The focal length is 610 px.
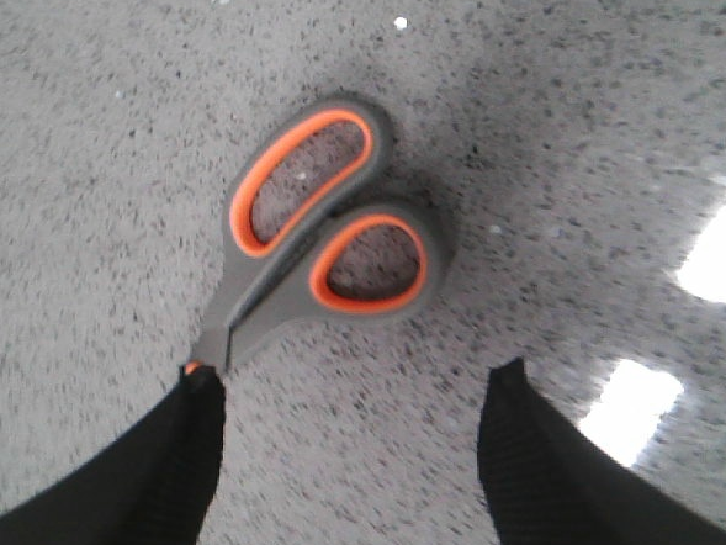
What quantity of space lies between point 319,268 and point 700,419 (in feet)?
0.393

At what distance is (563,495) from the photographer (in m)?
0.080

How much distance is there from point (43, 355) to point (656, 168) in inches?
9.62

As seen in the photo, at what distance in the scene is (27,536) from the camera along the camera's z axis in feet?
0.212

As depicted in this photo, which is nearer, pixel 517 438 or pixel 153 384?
pixel 517 438

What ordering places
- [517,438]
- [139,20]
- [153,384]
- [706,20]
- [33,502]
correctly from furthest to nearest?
[153,384] → [139,20] → [706,20] → [517,438] → [33,502]

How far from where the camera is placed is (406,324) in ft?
0.667

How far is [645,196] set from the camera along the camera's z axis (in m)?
0.173

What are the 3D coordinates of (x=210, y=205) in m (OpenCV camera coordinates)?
(-0.057, -0.025, 0.224)

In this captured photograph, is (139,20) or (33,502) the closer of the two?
(33,502)

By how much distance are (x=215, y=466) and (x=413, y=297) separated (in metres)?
0.095

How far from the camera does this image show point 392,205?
189 mm

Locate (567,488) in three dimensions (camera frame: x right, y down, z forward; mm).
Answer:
(26, 27, 79)

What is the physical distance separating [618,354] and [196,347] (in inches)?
5.67

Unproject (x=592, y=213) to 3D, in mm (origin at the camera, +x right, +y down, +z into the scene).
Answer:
(67, -17, 178)

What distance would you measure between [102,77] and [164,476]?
0.195m

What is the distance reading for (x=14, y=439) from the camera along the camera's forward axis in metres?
0.274

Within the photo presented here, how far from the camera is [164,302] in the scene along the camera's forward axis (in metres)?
0.236

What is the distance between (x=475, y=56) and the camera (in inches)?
7.21

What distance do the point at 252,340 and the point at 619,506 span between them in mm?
156

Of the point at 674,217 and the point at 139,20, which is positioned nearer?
the point at 674,217

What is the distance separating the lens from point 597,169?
176mm

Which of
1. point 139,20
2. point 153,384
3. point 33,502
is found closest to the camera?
point 33,502
